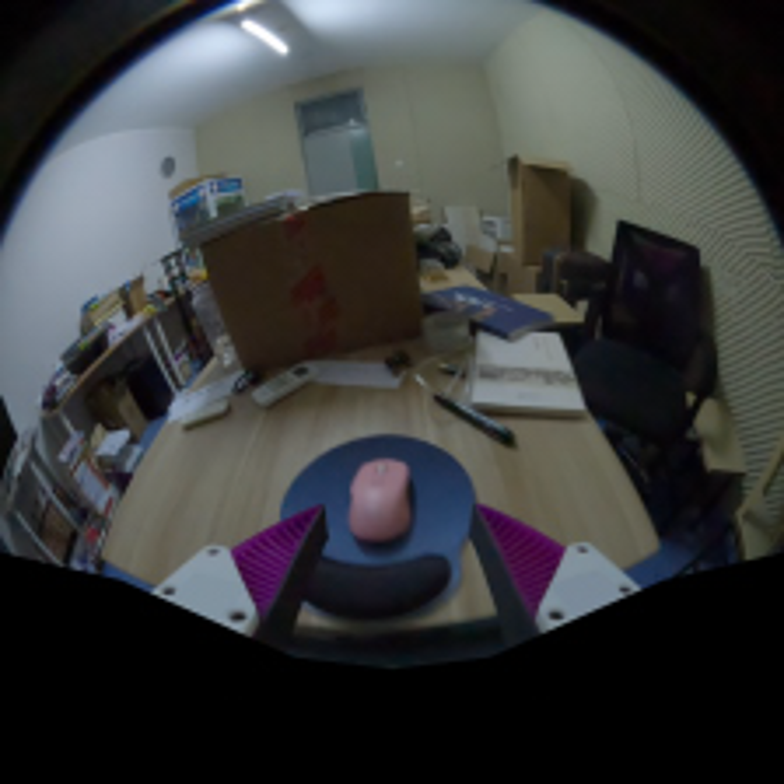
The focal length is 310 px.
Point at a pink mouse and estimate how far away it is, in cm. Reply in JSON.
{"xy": [379, 509], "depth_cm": 28.7}
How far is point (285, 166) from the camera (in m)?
2.86
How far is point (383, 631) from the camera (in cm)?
21.6
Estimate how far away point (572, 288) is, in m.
1.48
